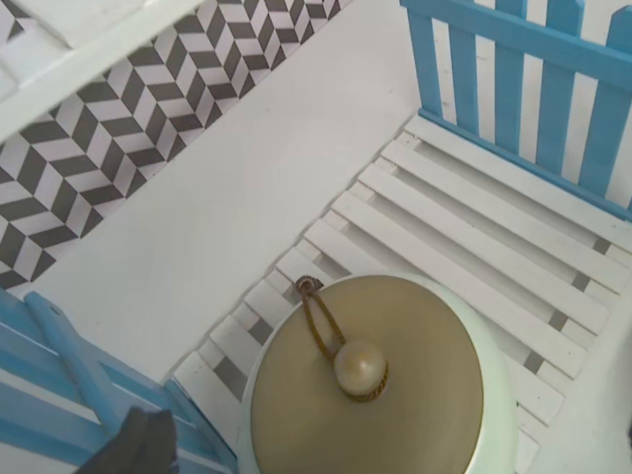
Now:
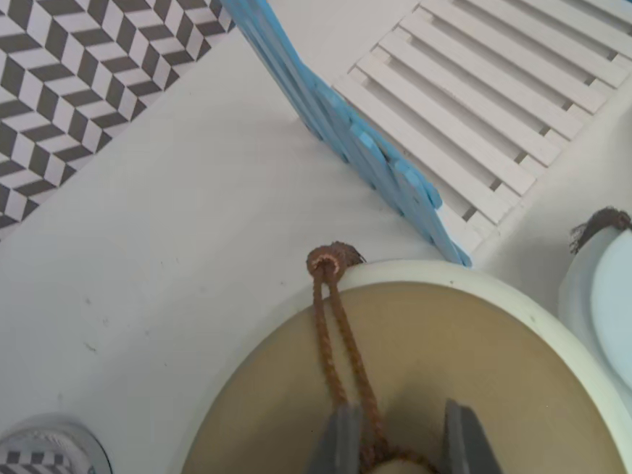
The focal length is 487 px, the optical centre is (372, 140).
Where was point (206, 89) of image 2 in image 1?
hidden
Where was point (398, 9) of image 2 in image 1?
[304, 213]
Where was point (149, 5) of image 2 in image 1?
out of view
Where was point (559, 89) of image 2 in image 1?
[521, 336]
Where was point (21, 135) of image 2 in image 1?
out of view
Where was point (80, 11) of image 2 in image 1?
out of view
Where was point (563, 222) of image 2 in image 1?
out of view
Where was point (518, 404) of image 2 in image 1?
out of view
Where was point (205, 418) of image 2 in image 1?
out of view
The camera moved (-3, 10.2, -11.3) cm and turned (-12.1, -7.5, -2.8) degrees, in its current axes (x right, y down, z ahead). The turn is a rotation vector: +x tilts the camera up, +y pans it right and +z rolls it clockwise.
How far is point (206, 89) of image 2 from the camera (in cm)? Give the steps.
Match in image 1: hidden, so can't triangulate
Depth by eye ≈ 55.2 cm
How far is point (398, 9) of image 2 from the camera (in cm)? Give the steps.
Match in image 1: (304, 213)
Lens distortion: small, but non-square pixels can throw off triangulation
Depth by eye ≈ 54.0 cm
